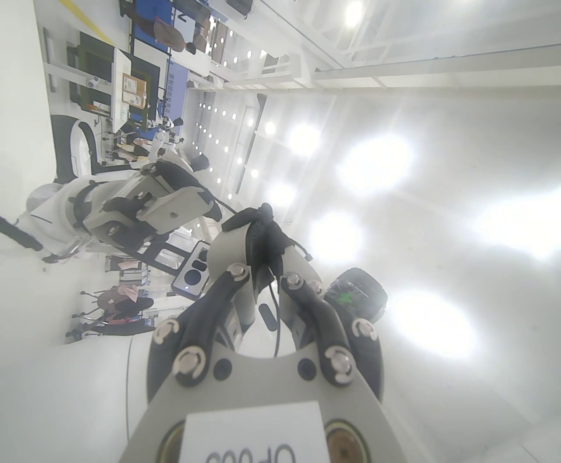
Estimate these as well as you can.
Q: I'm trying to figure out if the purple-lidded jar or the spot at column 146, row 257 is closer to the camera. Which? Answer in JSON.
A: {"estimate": null}
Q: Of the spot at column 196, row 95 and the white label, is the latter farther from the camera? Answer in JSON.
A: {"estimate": false}
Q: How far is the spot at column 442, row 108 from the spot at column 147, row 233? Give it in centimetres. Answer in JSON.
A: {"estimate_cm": 291}
